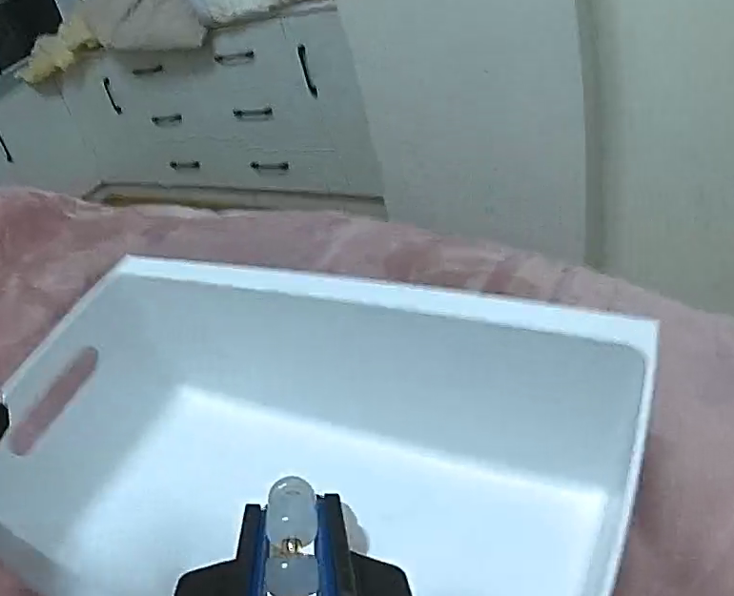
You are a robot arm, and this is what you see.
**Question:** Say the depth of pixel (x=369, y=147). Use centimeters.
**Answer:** Roughly 143.3 centimeters.

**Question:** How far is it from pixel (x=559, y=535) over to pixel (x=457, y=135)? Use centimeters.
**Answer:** I get 77.9 centimeters.

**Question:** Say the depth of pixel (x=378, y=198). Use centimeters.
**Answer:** Close to 152.5 centimeters.

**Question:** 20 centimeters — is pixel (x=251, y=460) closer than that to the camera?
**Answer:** no

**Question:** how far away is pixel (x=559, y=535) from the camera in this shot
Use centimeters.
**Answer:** 25.1 centimeters, roughly.

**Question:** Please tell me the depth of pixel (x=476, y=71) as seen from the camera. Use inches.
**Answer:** Maybe 33.1 inches.

